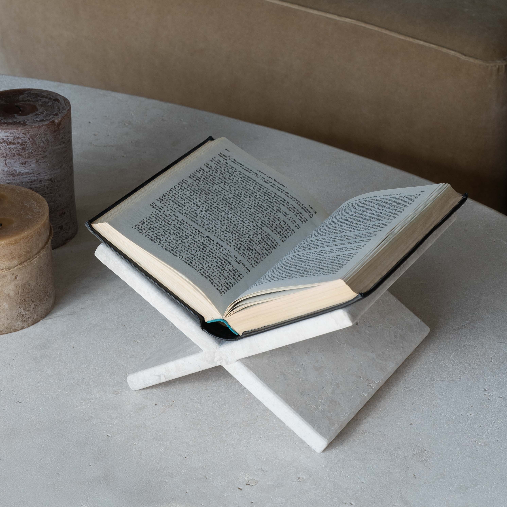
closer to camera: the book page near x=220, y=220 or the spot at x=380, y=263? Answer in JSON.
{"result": "spot at x=380, y=263"}
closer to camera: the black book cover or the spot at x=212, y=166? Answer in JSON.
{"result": "black book cover"}
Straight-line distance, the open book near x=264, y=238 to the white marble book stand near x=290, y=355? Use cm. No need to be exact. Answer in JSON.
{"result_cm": 11}
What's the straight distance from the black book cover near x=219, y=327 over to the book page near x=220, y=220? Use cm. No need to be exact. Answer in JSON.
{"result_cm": 11}
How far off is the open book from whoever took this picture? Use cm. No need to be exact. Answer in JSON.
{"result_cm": 80}
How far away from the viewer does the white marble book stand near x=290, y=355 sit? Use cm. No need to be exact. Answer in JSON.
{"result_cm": 76}
